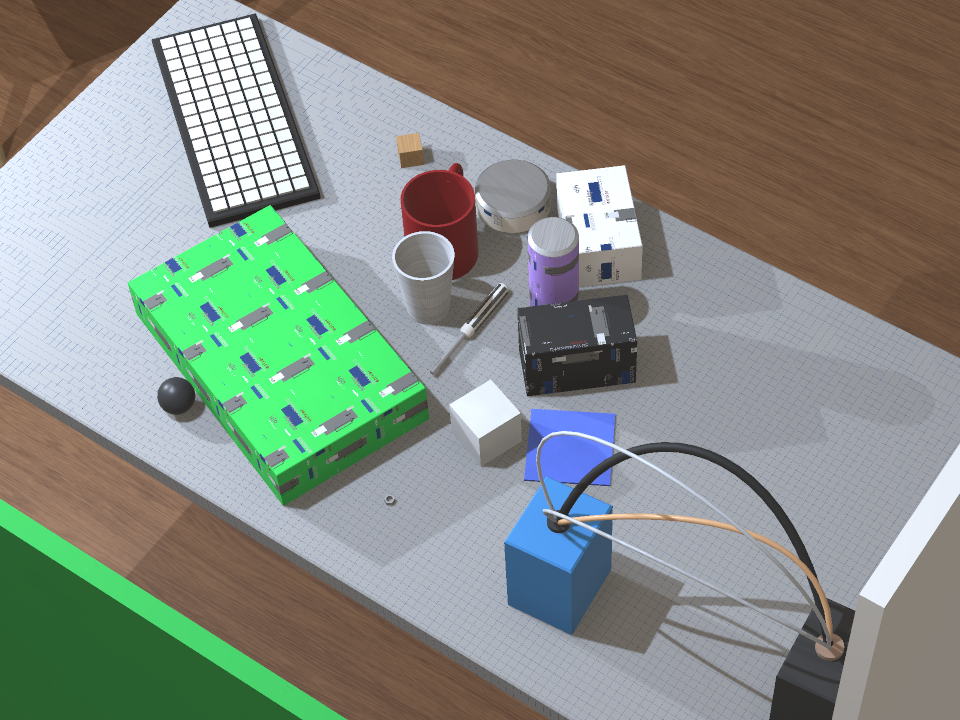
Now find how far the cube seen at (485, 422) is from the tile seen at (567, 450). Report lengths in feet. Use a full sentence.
The tile seen at (567, 450) and the cube seen at (485, 422) sit about 0.3 feet from each other.
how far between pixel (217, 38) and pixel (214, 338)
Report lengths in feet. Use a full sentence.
Between pixel (217, 38) and pixel (214, 338), the distance is 1.6 feet.
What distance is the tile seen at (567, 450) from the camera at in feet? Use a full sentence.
From where the picture was taken, the tile seen at (567, 450) is about 7.1 feet away.
